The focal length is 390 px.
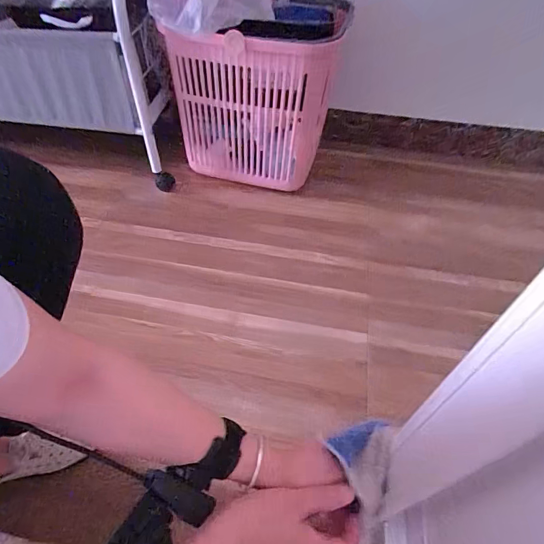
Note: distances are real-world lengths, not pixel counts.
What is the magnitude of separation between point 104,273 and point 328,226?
0.51 meters

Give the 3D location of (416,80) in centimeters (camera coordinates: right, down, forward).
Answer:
(37.2, -50.0, 107.5)

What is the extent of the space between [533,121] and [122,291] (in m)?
1.19

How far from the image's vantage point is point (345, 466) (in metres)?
0.40

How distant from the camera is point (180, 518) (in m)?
0.36

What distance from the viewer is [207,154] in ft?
3.31

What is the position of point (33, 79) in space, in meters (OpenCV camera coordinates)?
(-0.530, -0.426, 0.849)

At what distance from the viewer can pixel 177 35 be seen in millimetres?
768

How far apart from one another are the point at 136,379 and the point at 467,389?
255mm

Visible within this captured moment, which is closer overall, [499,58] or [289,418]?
[289,418]

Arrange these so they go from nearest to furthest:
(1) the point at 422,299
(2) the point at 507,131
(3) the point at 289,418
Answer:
(3) the point at 289,418 → (1) the point at 422,299 → (2) the point at 507,131

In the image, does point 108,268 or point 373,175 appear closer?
point 108,268

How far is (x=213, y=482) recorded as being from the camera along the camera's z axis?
14.82 inches

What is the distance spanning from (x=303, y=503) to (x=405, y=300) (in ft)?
1.64

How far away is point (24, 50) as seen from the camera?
32.56 inches

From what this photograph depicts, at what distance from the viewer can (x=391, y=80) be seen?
1059 mm

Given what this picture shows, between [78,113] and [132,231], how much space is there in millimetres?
301

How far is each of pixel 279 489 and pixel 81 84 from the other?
89.1cm

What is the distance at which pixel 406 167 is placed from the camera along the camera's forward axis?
1.17m

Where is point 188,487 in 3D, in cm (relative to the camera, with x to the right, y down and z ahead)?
(-8.2, 21.0, 36.9)

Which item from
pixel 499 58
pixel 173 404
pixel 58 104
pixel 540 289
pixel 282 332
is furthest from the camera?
pixel 499 58

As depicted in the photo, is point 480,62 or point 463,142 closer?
point 480,62

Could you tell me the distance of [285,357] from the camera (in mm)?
683
